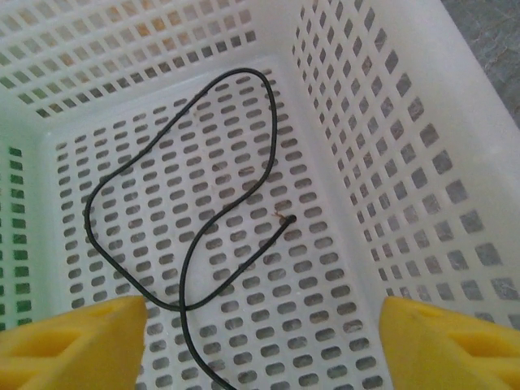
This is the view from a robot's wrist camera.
1. The white basket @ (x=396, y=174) — left of the gripper or not?
A: No
B: Yes
A: No
2. Would a 10cm advance of the TCP along its approach vector fall short of the white basket?
A: No
B: Yes
A: No
